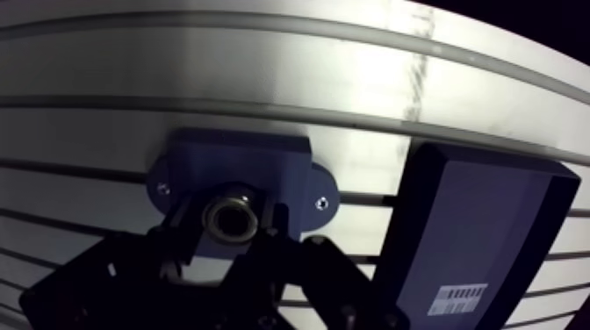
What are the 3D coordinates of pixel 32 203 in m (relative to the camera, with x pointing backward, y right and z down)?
(-0.210, -0.207, 0.023)

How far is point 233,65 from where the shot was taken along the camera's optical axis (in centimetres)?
17.3

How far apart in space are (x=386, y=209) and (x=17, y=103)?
273 millimetres

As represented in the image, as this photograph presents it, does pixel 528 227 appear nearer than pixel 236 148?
No

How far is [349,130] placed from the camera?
0.191 m

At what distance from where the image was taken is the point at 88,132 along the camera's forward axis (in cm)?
18.7

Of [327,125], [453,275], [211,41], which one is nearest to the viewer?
[211,41]

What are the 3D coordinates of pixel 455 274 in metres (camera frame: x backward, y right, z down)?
(-0.236, 0.130, 0.079)

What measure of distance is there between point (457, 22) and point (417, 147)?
0.081m

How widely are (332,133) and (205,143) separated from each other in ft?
0.234

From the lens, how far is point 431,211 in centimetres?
17.9

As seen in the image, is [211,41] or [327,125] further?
[327,125]

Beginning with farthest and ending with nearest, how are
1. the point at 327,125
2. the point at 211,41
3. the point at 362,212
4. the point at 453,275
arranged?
the point at 453,275, the point at 362,212, the point at 327,125, the point at 211,41

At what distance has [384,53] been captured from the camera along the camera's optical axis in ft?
0.560

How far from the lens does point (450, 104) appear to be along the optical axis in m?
0.183

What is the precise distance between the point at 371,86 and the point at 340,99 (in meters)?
0.019

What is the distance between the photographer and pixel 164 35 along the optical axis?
164mm

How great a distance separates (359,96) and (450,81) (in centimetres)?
5.7

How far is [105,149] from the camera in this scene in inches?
7.58

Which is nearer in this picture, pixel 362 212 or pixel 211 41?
pixel 211 41

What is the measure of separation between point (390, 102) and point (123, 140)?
162 mm

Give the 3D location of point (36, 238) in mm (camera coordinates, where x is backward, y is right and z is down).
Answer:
(-226, -221, 56)

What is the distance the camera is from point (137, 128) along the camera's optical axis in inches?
7.39
